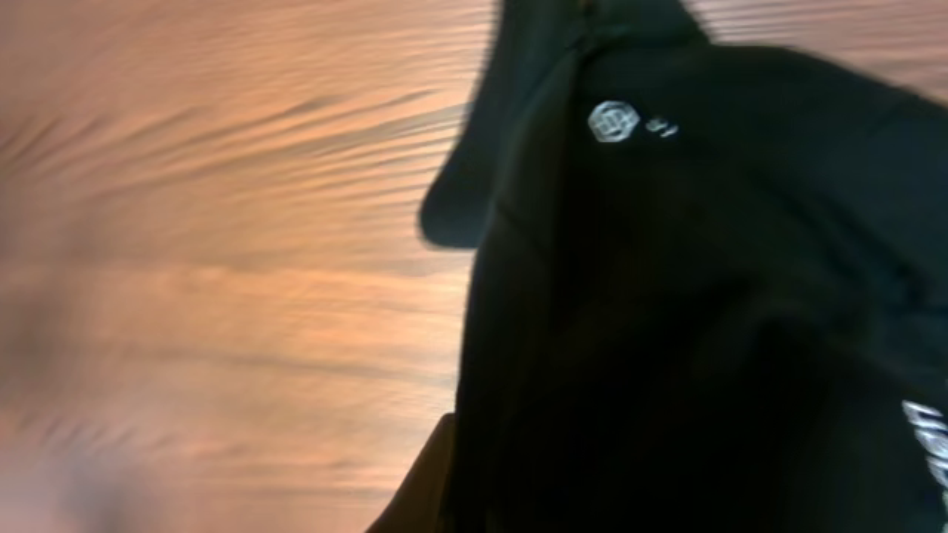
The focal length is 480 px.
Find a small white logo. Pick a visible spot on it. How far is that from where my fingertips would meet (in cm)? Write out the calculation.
Where the fingertips would meet: pixel (468, 440), depth ≈ 9.5 cm
Small white logo: pixel (613, 119), depth ≈ 27.9 cm
Forward = object depth - fingertip depth = 27.9 - 9.5 = 18.4 cm
Right of the fingertips ≈ 8.4 cm
Down from the fingertips ≈ -11.9 cm
Total distance = √(forward² + right² + down²) = √(18.4² + 8.4² + (-11.9)²) = 23.5 cm
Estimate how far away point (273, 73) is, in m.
0.320
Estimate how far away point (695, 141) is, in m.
0.272
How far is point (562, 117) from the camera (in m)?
0.282
